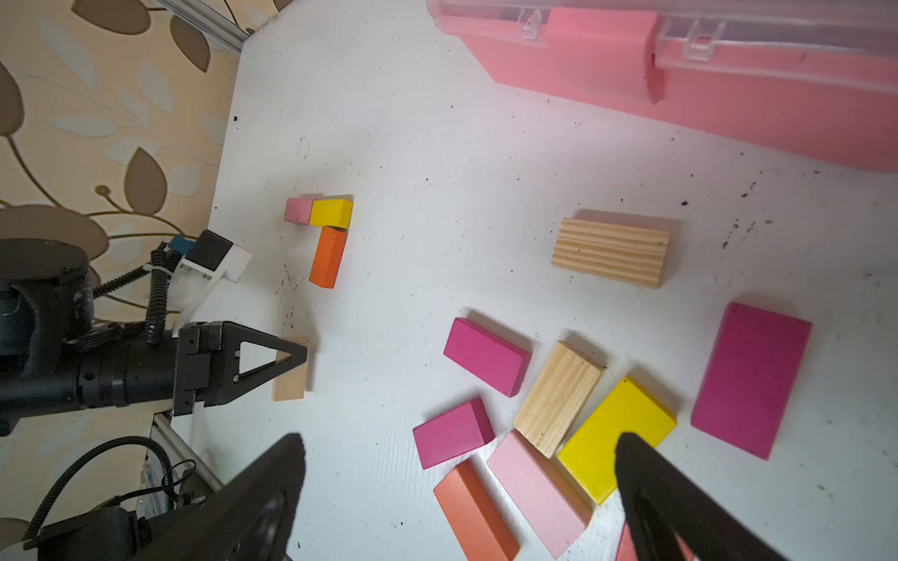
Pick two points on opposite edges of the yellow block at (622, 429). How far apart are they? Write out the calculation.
Real size ~ 6.1 cm
Edges: (575, 479), (653, 398)
Size in pixels = sqrt((653 - 575)**2 + (479 - 398)**2) = 112 px
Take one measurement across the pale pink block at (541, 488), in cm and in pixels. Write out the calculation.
Real size ~ 3.2 cm
Edges: (519, 508), (559, 473)
Size in pixels = sqrt((559 - 519)**2 + (508 - 473)**2) = 53 px
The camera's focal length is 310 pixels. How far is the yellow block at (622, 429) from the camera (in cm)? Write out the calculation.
Depth = focal length * real size / size in pixels = 310 * 6.1 / 112 = 16.9 cm
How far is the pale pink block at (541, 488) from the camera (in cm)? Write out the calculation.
Depth = focal length * real size / size in pixels = 310 * 3.2 / 53 = 18.7 cm
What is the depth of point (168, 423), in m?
0.58
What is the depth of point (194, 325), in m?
0.27
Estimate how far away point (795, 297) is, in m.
0.15
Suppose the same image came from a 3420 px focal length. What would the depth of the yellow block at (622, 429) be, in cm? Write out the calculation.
Depth = focal length * real size / size in pixels = 3420 * 6.1 / 112 = 186.3 cm
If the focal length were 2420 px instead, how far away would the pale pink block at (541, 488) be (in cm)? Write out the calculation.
Depth = focal length * real size / size in pixels = 2420 * 3.2 / 53 = 146.1 cm
